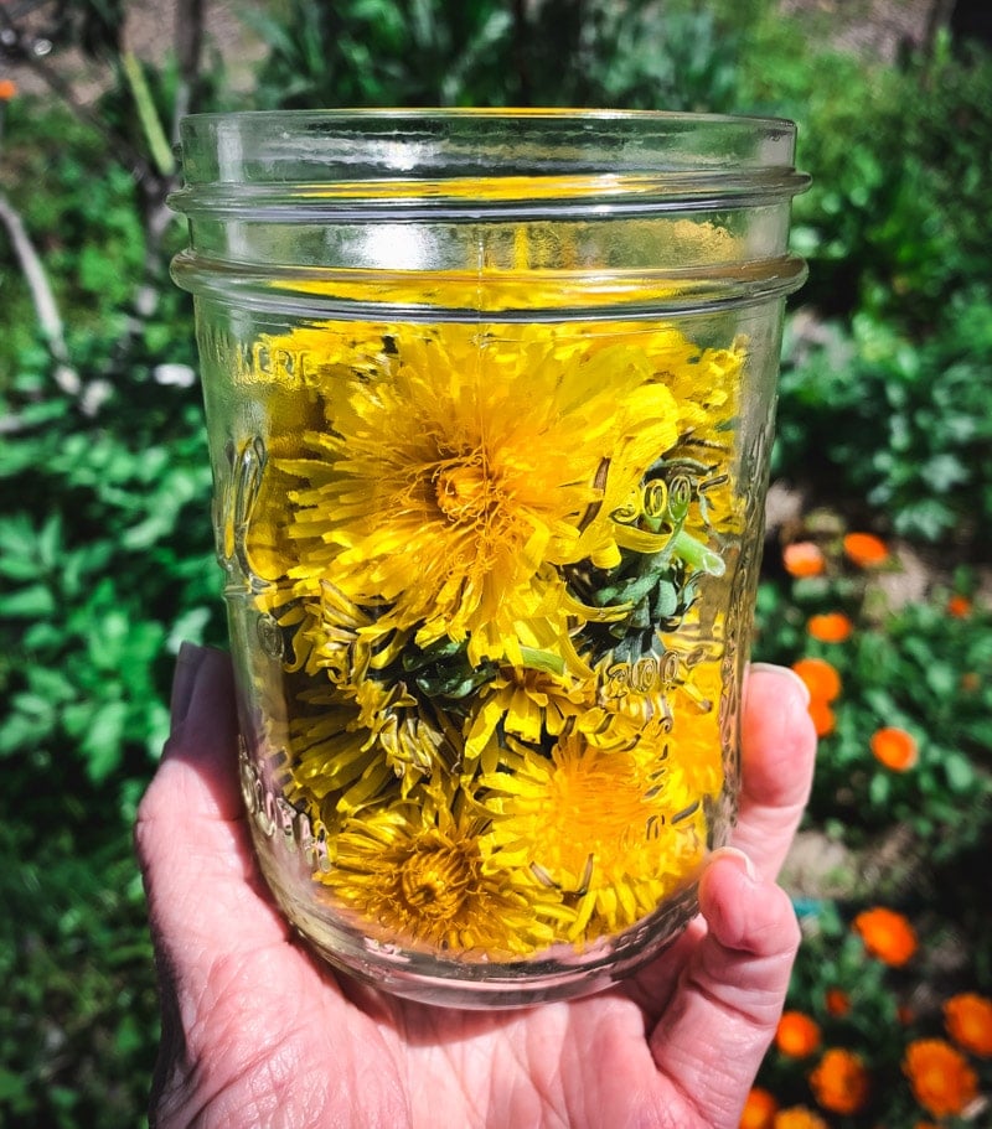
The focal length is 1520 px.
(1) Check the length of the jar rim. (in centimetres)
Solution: About 8.1 cm.
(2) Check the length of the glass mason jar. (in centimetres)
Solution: About 12.3 cm.
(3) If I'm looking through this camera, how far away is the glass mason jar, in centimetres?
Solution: About 20.0 cm.
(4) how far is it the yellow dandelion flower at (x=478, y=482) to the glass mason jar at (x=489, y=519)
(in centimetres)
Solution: About 0.5 cm.
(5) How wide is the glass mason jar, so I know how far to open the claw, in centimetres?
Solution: About 7.5 cm.
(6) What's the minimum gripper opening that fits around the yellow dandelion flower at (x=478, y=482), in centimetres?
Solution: About 5.4 cm.
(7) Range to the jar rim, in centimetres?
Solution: About 20.2 cm.
